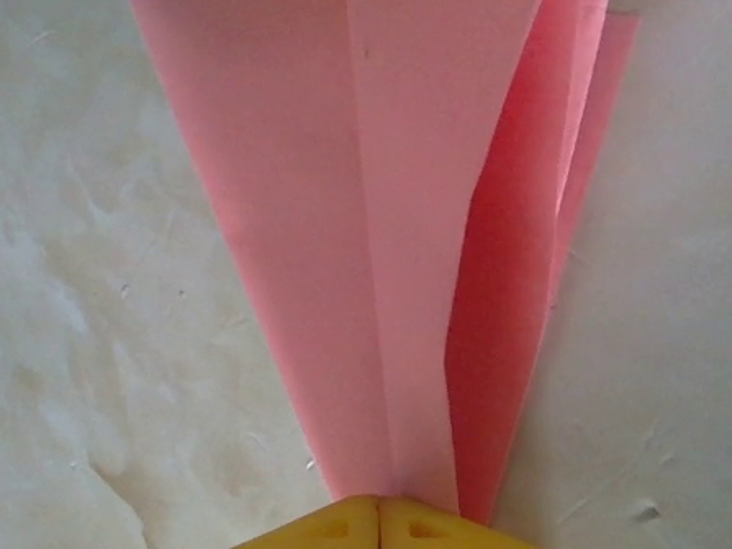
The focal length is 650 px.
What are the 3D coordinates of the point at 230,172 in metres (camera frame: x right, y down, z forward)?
(-0.024, -0.018, 0.115)

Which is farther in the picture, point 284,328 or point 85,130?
point 85,130

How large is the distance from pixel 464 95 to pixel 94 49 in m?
0.086

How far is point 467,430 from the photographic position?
89 millimetres

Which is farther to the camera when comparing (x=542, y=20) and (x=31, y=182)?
(x=31, y=182)

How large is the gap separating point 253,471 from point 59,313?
0.204ft

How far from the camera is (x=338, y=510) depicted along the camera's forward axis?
84 mm

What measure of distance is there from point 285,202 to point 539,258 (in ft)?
0.149

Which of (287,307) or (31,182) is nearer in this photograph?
(287,307)

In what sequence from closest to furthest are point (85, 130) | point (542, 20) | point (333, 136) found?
point (542, 20) < point (333, 136) < point (85, 130)

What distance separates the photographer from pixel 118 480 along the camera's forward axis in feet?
0.426

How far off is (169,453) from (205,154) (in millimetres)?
56

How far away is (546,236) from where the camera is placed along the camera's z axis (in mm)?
82

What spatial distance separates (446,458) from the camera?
0.297ft

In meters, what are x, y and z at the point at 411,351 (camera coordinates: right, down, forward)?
(0.007, 0.011, 0.094)

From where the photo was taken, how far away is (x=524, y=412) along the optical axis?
8.4 centimetres

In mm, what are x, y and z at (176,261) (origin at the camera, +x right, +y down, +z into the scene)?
(-35, -2, 121)

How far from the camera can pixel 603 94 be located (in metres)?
0.078

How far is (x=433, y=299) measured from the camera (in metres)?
0.092

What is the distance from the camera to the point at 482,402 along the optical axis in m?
0.087

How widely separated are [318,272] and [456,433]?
34 millimetres

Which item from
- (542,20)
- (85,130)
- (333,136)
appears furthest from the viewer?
(85,130)

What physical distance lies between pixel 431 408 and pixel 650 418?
3.0 centimetres
